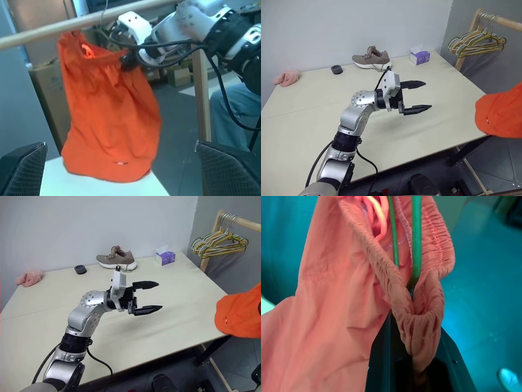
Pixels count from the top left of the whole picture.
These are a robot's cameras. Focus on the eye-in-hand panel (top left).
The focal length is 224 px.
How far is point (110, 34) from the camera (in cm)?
43.6
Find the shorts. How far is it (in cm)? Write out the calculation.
Location: (107, 121)
Edge pixels: (68, 107), (157, 104)
Apparent span = sqrt((157 - 68)**2 + (107 - 104)**2) = 89 px
Real span ~ 21.1 cm
Distance = focal length * real span / apparent span = 224 * 21.1 / 89 = 53.1 cm
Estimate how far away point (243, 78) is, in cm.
32.3
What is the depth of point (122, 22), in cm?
42.5
